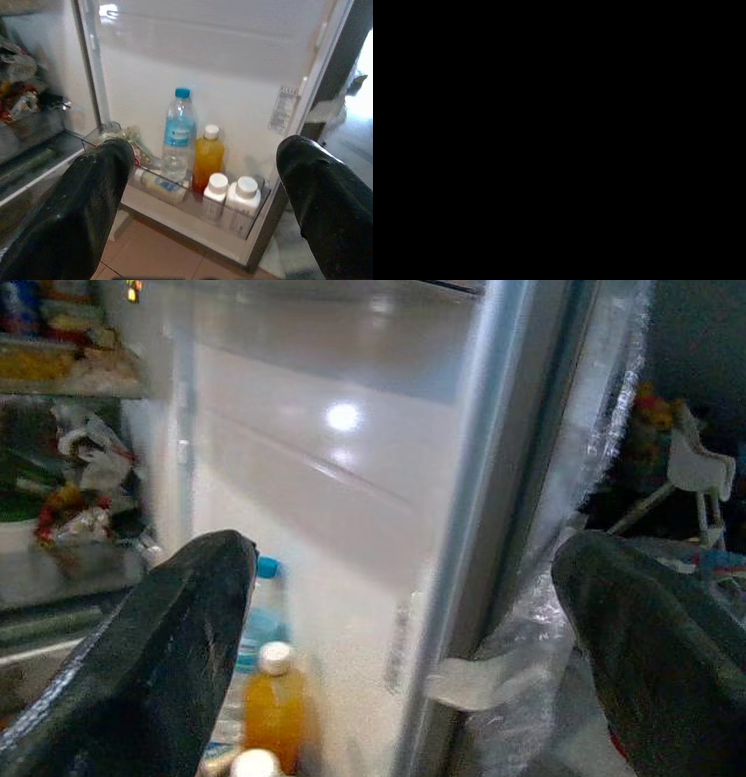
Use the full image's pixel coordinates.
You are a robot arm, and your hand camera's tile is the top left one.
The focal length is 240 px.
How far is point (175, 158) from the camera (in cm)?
54.5
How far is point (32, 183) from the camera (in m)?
0.638
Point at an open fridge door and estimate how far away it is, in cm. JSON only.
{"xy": [204, 52], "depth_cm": 44.9}
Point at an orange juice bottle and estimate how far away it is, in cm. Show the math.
Position in the image: (208, 157)
Endpoints: (194, 157), (223, 160)
Span in the image = √((223 - 194)² + (160 - 157)²) = 29 px
Real span ≈ 6.2 cm
Distance = focal length · real span / span in the image = 240 · 6.2 / 29 = 51.3 cm
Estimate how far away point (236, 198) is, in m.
0.463
